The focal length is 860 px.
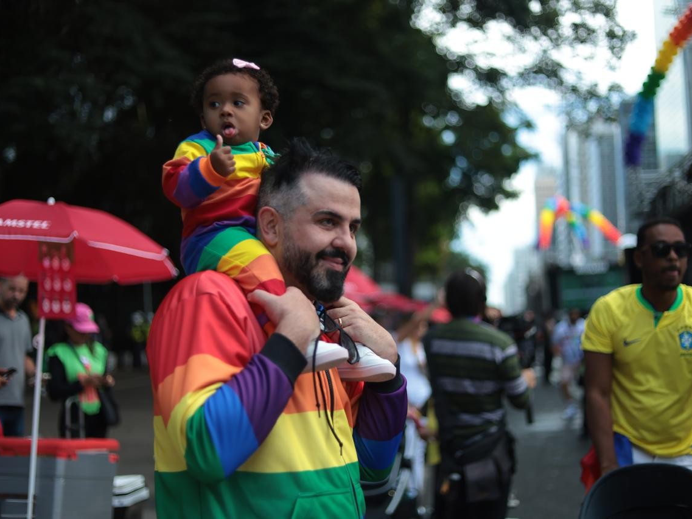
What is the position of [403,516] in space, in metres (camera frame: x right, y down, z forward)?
(0.41, 1.85, 6.16)

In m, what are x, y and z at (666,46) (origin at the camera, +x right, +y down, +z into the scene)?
(2.91, -1.94, 7.74)

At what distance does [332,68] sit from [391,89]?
1.91 metres

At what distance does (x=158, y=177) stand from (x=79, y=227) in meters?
12.4

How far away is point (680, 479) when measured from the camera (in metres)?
3.36

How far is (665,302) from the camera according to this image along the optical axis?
4196 millimetres

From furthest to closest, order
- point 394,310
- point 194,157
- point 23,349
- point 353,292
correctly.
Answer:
point 394,310
point 353,292
point 23,349
point 194,157

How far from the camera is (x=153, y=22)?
45.8 feet

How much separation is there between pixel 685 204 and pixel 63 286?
8.87 m

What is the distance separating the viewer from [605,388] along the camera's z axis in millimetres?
4216

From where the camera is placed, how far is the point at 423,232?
111 feet

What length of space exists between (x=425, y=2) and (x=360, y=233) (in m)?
18.9

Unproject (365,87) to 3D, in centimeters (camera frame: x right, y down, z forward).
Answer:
(33, -288, 1436)

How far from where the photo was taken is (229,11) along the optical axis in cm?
1441

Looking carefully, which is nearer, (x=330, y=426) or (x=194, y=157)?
(x=330, y=426)

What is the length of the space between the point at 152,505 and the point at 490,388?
13.2ft

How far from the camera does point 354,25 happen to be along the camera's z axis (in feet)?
51.8

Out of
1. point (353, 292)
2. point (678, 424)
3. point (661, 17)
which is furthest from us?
point (353, 292)

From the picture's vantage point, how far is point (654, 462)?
3925 mm

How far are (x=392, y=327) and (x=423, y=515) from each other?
6.33 m

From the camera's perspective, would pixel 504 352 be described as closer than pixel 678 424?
No

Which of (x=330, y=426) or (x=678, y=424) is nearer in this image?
(x=330, y=426)

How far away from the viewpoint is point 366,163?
1882 centimetres
